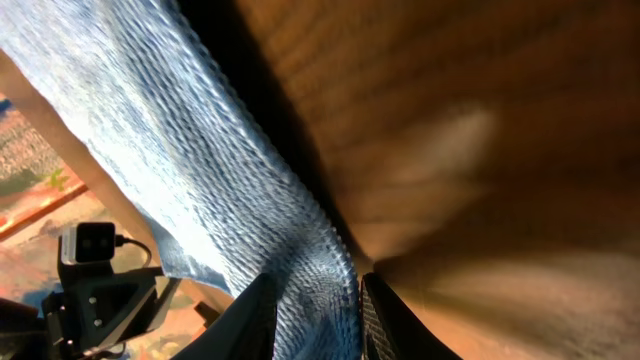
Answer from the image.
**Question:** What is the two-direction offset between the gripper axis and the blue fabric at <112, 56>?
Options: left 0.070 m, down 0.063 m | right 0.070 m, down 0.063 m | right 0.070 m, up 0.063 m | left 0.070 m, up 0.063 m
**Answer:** left 0.070 m, up 0.063 m

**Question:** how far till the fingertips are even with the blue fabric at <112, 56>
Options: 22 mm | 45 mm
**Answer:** 45 mm

